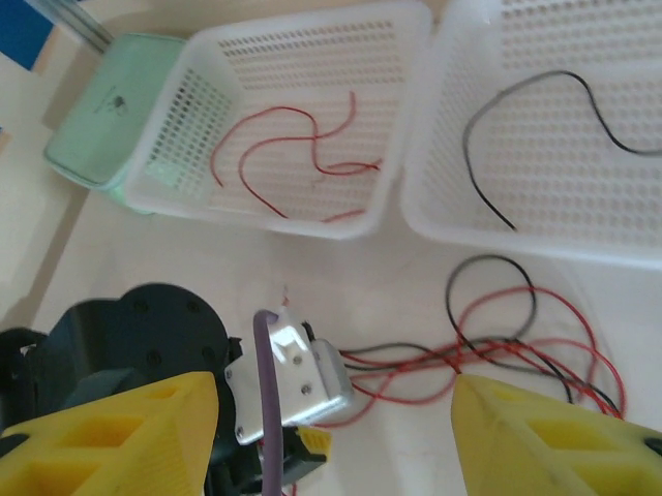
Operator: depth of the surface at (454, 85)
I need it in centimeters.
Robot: 39
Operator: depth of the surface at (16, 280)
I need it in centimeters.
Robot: 69
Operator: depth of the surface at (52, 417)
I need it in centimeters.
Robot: 7
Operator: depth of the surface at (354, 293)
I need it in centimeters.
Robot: 44
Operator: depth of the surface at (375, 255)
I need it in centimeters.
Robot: 45
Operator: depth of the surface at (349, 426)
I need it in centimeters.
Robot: 40
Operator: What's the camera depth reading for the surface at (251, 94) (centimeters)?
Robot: 60
